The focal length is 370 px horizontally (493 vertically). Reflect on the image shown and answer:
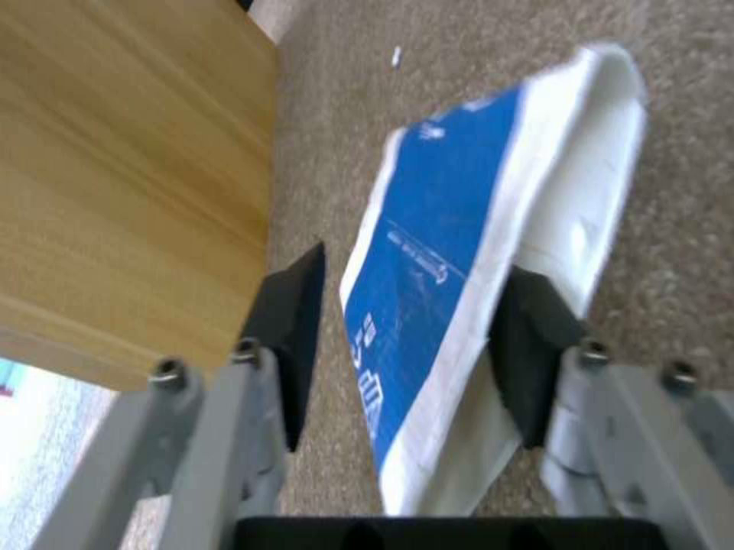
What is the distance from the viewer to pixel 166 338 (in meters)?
0.265

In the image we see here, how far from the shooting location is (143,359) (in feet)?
0.818

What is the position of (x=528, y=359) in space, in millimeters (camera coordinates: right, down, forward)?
(42, 17, 96)

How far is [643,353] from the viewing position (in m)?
0.113

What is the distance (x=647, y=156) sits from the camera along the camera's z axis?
130mm

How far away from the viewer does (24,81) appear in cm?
25.7

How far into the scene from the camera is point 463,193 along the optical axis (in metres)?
0.134

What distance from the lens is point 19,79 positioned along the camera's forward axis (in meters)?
0.255

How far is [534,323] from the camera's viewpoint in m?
0.094

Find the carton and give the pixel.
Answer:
(436,283)

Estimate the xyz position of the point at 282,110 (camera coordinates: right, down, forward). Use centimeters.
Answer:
(-9.9, -14.3, 43.0)

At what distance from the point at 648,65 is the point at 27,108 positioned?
1.182 ft
